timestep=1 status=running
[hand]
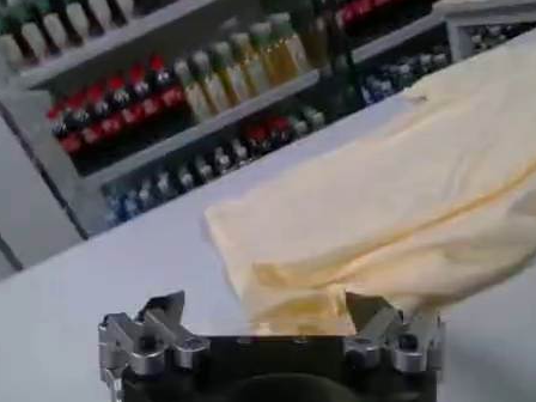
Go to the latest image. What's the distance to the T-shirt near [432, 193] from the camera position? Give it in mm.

362 mm.

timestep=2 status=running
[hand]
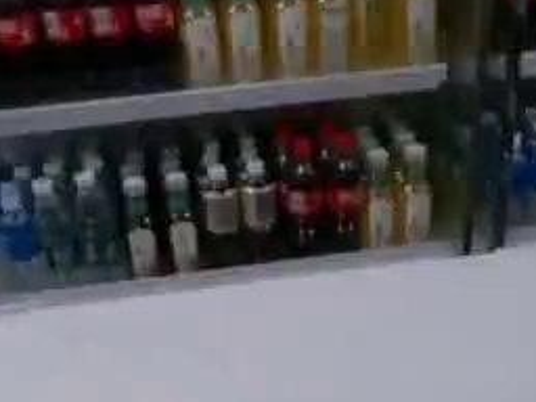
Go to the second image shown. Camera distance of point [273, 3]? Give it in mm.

Roughly 1153 mm.

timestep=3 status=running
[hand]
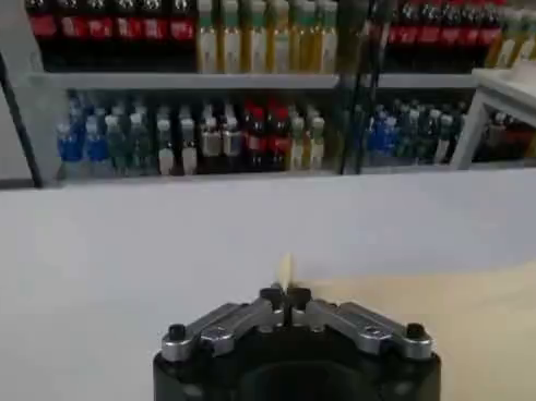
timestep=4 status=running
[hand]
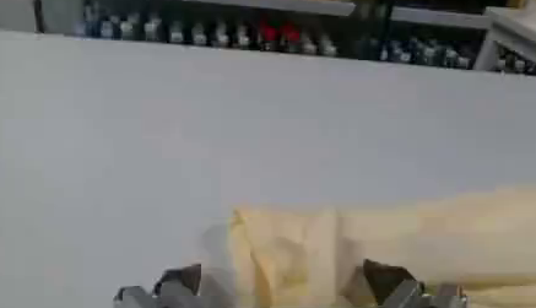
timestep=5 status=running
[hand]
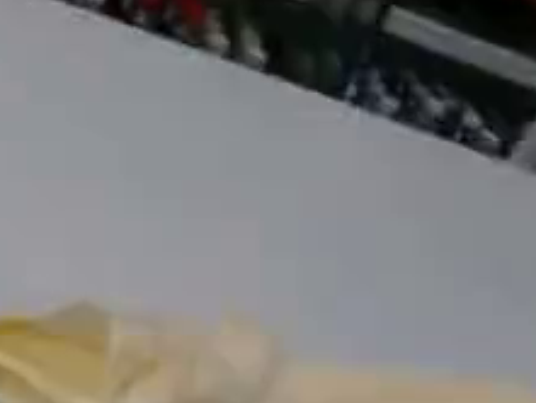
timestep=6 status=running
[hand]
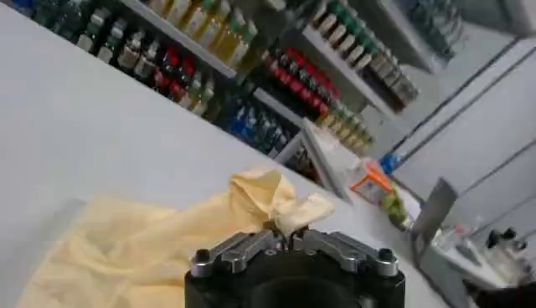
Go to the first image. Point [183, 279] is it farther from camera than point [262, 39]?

no

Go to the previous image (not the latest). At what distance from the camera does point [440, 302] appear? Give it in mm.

It's about 433 mm away.

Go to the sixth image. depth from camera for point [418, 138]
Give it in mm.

2759 mm from the camera.

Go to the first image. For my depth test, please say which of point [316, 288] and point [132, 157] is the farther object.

Point [132, 157] is the farther one.

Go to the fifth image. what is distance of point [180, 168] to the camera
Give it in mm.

Around 423 mm.

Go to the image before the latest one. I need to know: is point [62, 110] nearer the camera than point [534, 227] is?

yes

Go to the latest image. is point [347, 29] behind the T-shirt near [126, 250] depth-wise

yes

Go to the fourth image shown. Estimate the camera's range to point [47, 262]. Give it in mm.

Approximately 225 mm.

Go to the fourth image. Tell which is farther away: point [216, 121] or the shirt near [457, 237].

Point [216, 121] is the farther one.

